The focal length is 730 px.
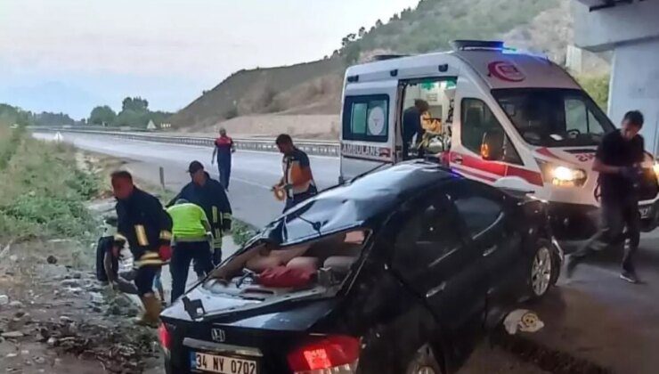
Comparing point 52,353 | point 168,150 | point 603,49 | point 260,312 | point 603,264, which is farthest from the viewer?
point 168,150

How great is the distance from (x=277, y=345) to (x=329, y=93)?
3542cm

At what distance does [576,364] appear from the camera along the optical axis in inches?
199

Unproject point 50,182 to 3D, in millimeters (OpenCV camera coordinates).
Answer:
(-7417, -106, 19266)

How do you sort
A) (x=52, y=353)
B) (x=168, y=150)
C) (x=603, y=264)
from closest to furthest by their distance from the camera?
1. (x=52, y=353)
2. (x=603, y=264)
3. (x=168, y=150)

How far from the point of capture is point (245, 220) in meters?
13.5

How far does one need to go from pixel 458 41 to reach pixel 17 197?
11.3m

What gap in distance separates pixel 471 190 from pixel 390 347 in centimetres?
174

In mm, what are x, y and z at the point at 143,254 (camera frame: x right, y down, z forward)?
(-1506, 545, 5883)

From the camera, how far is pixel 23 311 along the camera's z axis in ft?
24.9

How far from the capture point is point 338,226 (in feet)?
14.8

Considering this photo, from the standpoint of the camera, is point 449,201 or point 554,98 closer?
point 449,201

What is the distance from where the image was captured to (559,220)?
7.64 meters

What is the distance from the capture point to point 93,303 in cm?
847

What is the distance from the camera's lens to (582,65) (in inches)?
984

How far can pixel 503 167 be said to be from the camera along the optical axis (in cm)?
820

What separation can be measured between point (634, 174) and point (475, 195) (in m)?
2.42

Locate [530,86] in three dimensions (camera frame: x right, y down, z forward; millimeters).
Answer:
(2373, -1184, 8570)

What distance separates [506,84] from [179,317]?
18.7 feet

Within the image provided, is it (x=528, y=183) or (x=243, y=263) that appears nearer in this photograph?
(x=243, y=263)

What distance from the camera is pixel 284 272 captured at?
14.0ft

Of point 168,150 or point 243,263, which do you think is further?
point 168,150

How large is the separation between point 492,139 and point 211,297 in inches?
200
